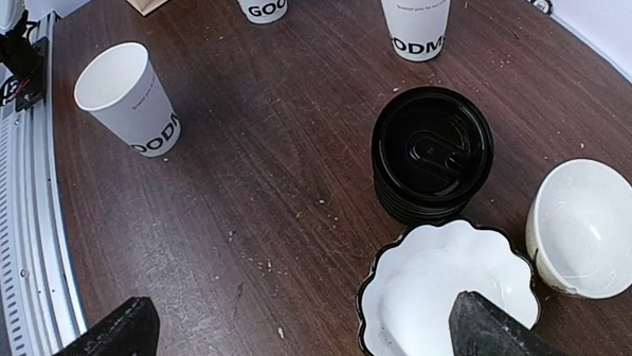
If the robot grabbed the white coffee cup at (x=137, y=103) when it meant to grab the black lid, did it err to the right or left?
left

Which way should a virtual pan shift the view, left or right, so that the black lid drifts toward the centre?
right

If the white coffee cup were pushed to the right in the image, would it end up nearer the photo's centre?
yes

